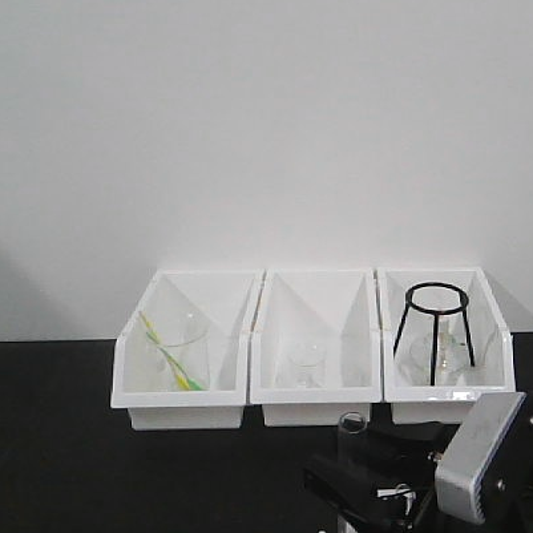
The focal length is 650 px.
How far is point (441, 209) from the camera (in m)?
0.919
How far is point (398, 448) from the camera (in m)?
0.413
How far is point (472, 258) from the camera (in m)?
0.946
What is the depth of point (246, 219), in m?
0.914
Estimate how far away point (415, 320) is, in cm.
96.9
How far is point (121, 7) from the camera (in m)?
0.804
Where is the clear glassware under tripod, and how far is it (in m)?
(412, 360), 0.920 m
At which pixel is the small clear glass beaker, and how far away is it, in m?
(310, 359), 0.917 m
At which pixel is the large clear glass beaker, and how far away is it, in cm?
(181, 338), 96.0 cm
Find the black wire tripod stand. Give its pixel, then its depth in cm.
(437, 299), 95.8 cm
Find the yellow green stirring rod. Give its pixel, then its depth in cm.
(185, 380), 86.4 cm
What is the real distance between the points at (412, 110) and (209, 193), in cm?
29.7
